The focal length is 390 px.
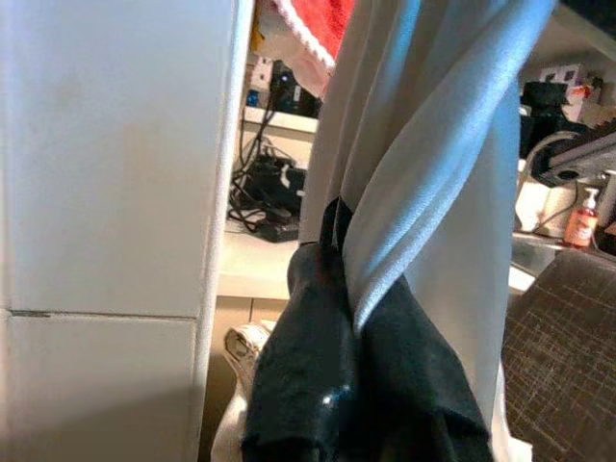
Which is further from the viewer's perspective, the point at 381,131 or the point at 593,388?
the point at 593,388

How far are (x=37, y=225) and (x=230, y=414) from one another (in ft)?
0.793

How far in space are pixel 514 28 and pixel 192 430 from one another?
14.46 inches

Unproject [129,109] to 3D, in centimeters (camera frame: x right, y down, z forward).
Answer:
(-11.2, -7.5, 24.0)

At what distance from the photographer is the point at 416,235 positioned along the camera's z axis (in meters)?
0.064

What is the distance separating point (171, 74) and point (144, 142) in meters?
0.046

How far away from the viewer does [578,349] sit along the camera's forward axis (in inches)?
25.05

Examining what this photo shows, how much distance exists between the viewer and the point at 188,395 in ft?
1.054

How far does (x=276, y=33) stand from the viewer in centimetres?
35.6

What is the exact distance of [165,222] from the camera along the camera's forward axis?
0.268 metres

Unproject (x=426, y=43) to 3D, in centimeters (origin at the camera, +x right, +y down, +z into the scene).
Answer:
(2.3, -3.7, 7.8)

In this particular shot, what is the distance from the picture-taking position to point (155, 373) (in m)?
0.306

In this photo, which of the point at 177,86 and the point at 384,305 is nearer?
the point at 384,305

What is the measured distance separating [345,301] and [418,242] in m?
0.015

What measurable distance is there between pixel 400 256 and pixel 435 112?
2.4 cm

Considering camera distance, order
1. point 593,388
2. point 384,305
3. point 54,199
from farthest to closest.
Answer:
point 593,388, point 54,199, point 384,305

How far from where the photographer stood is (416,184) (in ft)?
0.205

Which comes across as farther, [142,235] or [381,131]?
[142,235]

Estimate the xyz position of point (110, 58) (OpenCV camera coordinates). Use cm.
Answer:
(-11.8, -10.1, 22.8)

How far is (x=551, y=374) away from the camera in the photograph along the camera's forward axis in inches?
25.98

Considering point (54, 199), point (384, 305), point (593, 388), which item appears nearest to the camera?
point (384, 305)

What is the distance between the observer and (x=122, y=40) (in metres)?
0.228
